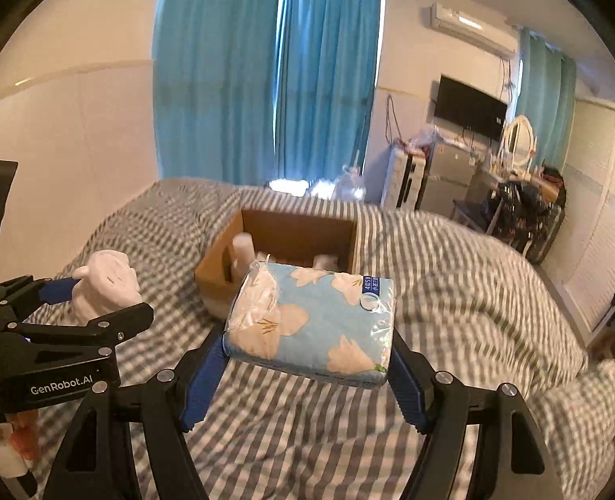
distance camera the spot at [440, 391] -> 0.064 m
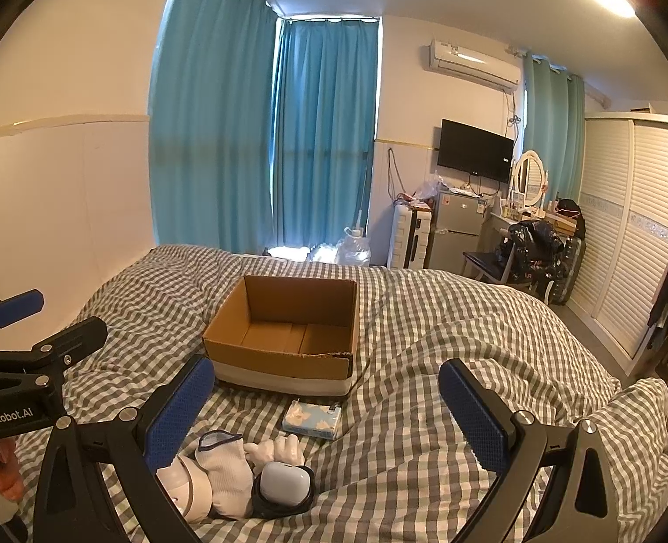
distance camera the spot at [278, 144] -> 2.303 m
